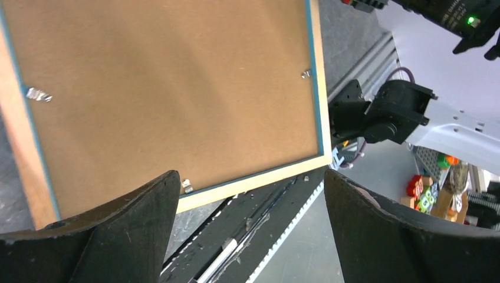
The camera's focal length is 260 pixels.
<question>Should the hand be moved left or right to match up with the small metal clip at pixel (35, 94)?</question>
<answer>left</answer>
<question>fingertips to the small metal clip at pixel (35, 94), forward component along the approach axis only? Measure in cm. Number only.</question>
<answer>8.6</answer>
